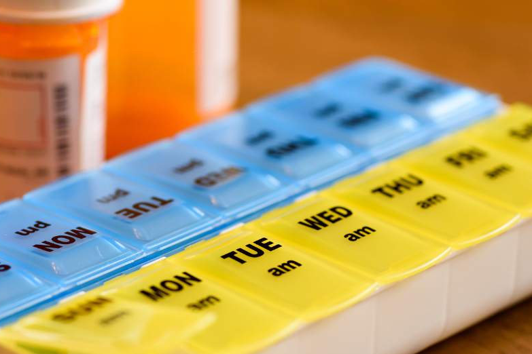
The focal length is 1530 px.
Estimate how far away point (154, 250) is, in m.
0.304
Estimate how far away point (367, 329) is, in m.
0.290
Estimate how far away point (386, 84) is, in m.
0.391
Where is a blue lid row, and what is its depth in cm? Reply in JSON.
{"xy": [173, 194], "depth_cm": 32.6}
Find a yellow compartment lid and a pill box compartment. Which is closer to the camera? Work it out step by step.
Yellow compartment lid: at (107, 327), depth ≈ 26.5 cm
Pill box compartment: at (411, 93), depth ≈ 38.3 cm
Depths: 26.5 < 38.3
Answer: yellow compartment lid
